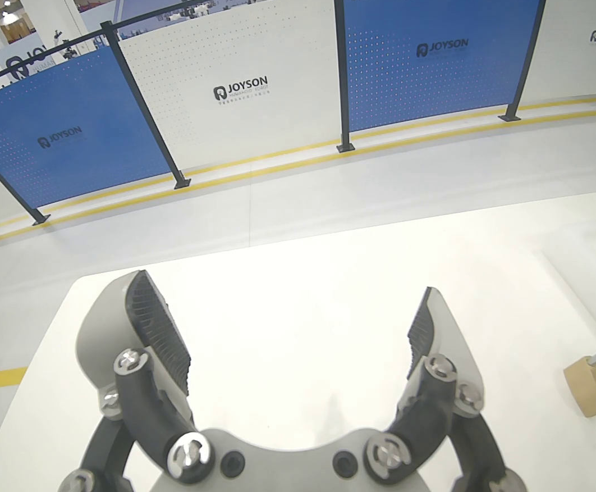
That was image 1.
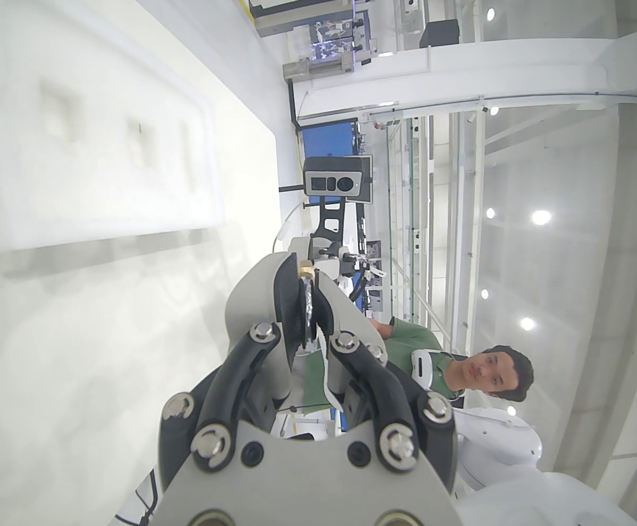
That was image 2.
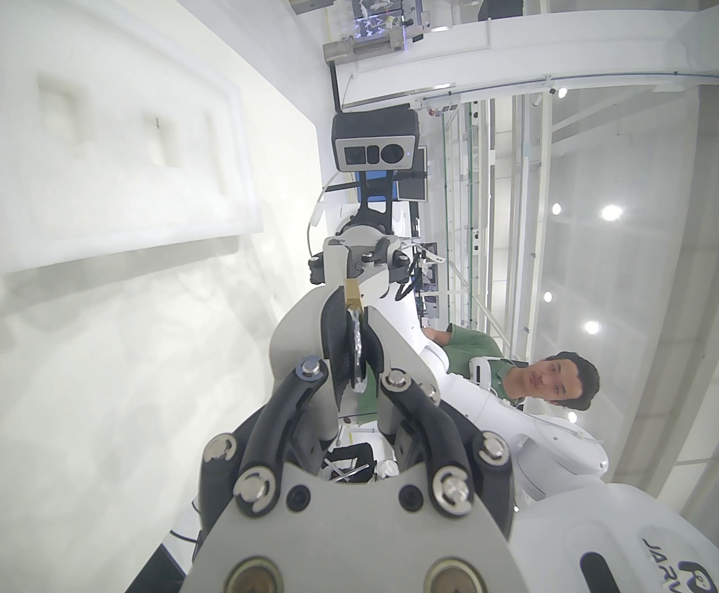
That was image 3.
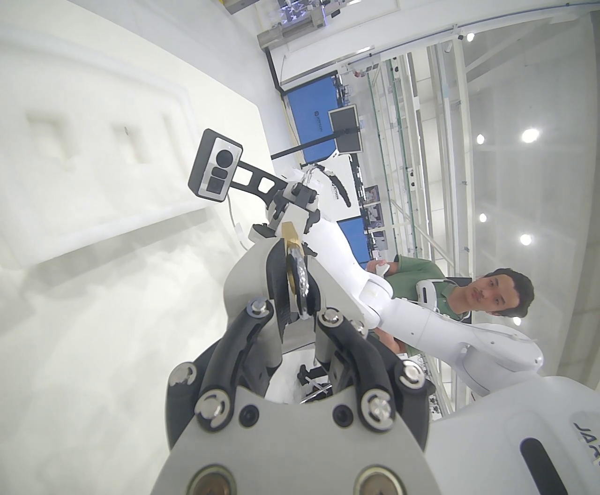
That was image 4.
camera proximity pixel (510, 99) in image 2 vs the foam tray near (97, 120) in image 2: The foam tray near (97, 120) in image 2.
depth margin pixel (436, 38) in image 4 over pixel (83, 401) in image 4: 2.25 metres.
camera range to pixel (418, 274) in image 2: 5.22 metres.
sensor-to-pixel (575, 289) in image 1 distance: 0.29 metres.
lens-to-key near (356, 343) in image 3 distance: 0.12 metres.
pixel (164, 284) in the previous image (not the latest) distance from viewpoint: 0.30 metres.
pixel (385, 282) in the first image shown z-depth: 0.35 metres.
